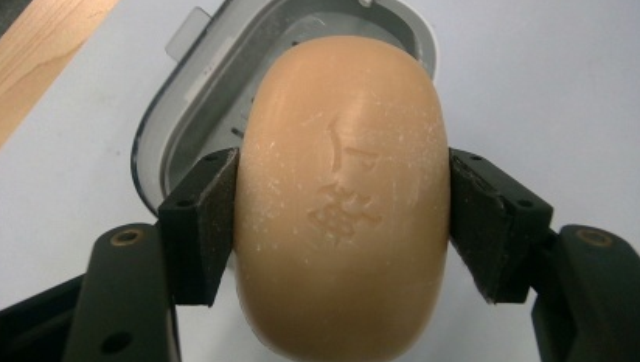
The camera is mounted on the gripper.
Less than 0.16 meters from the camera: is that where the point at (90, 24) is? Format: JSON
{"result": false}
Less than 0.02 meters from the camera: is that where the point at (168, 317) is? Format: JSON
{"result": false}
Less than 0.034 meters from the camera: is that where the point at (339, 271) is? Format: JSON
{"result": false}
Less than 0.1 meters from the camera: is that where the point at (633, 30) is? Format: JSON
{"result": false}
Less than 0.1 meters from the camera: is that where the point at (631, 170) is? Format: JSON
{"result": false}
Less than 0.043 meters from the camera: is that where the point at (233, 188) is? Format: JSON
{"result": false}
